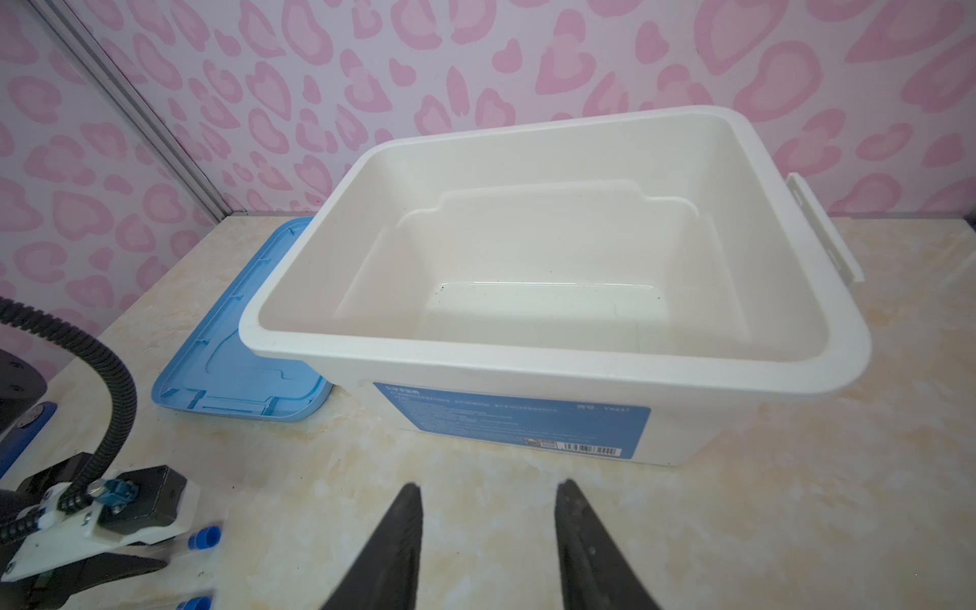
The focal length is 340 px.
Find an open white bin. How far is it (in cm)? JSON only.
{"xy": [554, 365], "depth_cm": 15.6}
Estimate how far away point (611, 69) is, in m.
0.39
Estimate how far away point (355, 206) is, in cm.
31.0
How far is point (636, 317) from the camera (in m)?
0.36
